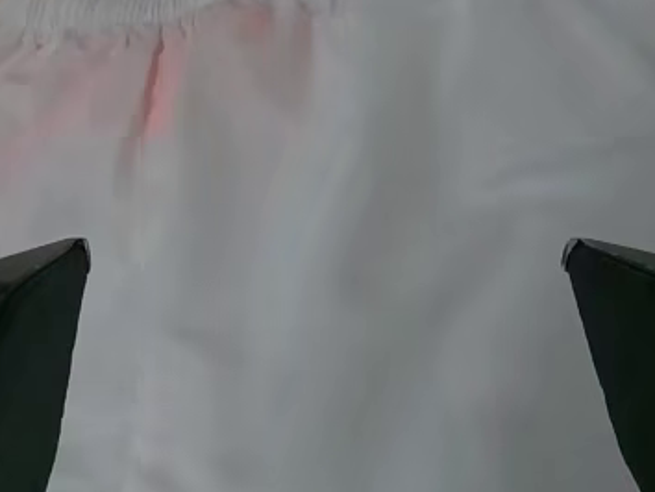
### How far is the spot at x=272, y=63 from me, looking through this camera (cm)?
It's roughly 22.9 cm from the lens.

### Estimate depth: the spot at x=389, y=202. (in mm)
Estimated at 201 mm.

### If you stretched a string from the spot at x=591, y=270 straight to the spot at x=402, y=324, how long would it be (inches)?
Roughly 3.6 in.

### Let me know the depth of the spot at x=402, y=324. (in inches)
Depth: 7.5 in.

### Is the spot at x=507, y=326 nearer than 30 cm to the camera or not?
yes

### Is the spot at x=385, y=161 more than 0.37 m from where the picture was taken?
no

